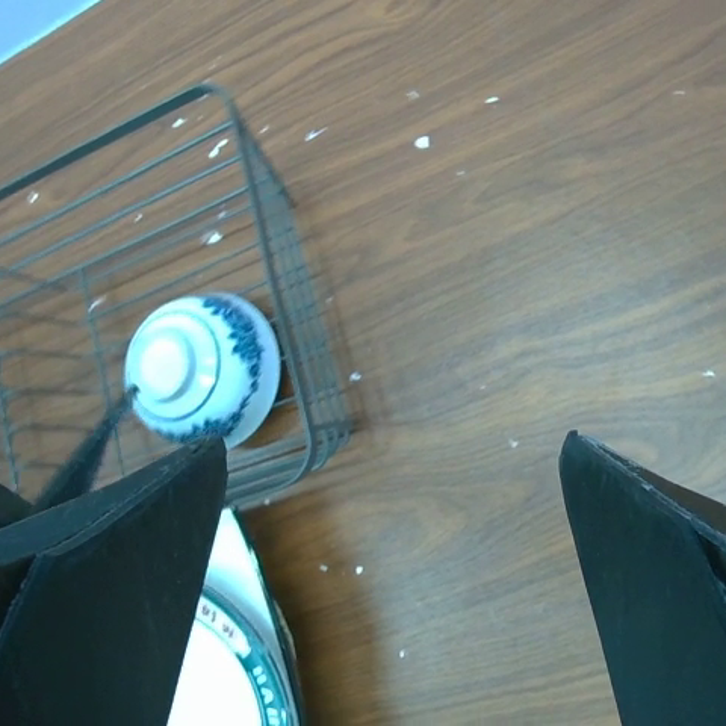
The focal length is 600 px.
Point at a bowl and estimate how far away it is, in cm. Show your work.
Location: (204, 354)
Edges: (124, 370), (279, 370)
Apparent size = 279 - 124 = 155 px
Actual size: about 10.5 cm
Depth = focal length * actual size / apparent size = 600 * 10.5 / 155 = 40.6 cm
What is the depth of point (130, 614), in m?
0.097
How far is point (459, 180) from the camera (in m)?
0.427
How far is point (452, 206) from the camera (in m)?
0.427
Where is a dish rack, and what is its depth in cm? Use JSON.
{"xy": [167, 207], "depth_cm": 50.1}
